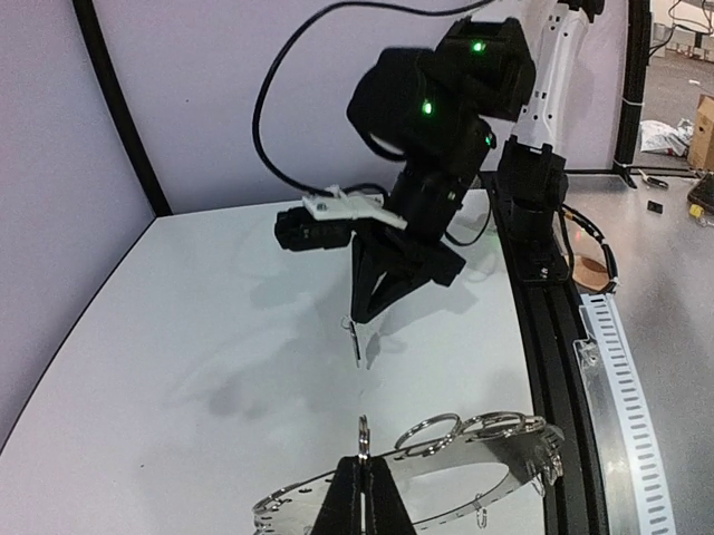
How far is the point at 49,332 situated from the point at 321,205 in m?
0.590

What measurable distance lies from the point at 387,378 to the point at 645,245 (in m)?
0.440

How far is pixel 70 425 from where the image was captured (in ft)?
1.297

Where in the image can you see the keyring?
[524,455]

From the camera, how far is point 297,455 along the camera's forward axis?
1.121 feet

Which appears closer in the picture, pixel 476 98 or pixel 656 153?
pixel 476 98

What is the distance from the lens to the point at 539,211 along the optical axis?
1.482 feet

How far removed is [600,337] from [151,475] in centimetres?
52.4

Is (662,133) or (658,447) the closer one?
(658,447)

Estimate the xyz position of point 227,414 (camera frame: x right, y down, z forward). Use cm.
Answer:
(-13.4, 16.1, 39.0)

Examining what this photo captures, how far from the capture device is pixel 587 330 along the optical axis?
0.379 meters

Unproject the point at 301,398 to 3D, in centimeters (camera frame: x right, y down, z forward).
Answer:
(-5.0, 13.8, 39.2)

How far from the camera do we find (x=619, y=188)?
576 millimetres

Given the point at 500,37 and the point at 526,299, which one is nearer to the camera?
the point at 500,37

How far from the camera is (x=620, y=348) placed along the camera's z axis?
35.0 centimetres

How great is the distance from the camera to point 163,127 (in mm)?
709

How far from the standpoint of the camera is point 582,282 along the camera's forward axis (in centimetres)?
43.5

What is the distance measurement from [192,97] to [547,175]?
0.640 meters
